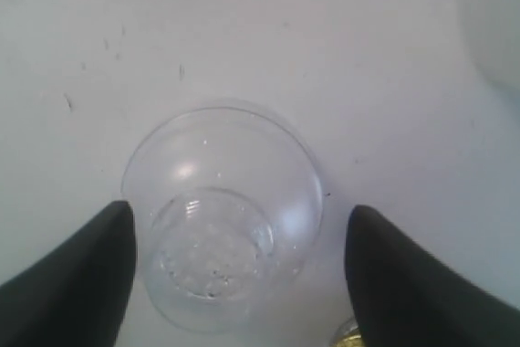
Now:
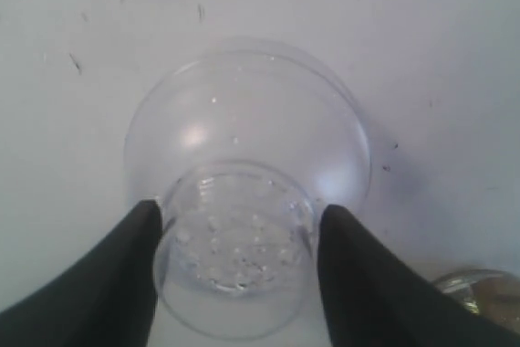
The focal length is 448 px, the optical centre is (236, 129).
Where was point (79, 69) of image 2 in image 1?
[72, 109]
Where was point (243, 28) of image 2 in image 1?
[215, 89]
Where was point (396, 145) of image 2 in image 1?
[329, 193]
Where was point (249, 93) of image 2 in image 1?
[216, 141]
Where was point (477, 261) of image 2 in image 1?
hidden
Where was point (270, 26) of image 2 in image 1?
[238, 89]
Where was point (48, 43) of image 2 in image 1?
[49, 85]
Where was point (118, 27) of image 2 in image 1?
[111, 78]
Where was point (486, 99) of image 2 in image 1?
[402, 163]
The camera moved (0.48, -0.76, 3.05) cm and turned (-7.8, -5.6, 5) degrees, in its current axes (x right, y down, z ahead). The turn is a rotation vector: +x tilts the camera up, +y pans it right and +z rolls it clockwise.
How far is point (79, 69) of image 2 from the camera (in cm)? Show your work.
Match in image 1: (72, 109)
Lens distortion: small
Without the rotation = (72, 109) rotated by (7.8, 5.6, -5) degrees = (115, 61)
Parallax in x = 115 − 79 = 36 px
Pixels from centre = 115 − 236 = -121 px
Depth = (focal length × move right − pixels from centre × move ahead) ÷ parallax = (448 × 0.48 − (-121) × 3.05) ÷ 36 = (215.04 − (-369.05)) ÷ 36 = 584.09 ÷ 36 = 16.2 cm
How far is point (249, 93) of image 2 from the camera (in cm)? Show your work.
Match in image 1: (216, 141)
Lens distortion: small
Without the rotation = (216, 141) rotated by (7.8, 5.6, -5) degrees = (258, 80)
Parallax in y = 80 − 93 = -13 px
Pixels from centre = 80 − 129 = -49 px
Depth = (focal length × move down − pixels from centre × move ahead) ÷ parallax = (448 × (-0.76) − (-49) × 3.05) ÷ (-13) = (-340.48 − (-149.45)) ÷ (-13) = -191.03 ÷ (-13) = 14.7 cm
